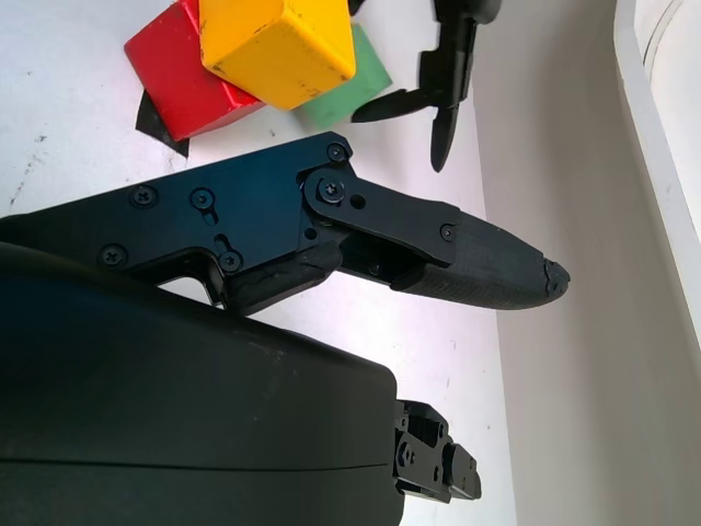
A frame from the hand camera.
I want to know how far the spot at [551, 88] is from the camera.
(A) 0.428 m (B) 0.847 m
B
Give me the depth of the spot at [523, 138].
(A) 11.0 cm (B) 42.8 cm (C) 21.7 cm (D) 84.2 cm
D
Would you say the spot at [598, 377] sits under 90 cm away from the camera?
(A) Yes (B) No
A
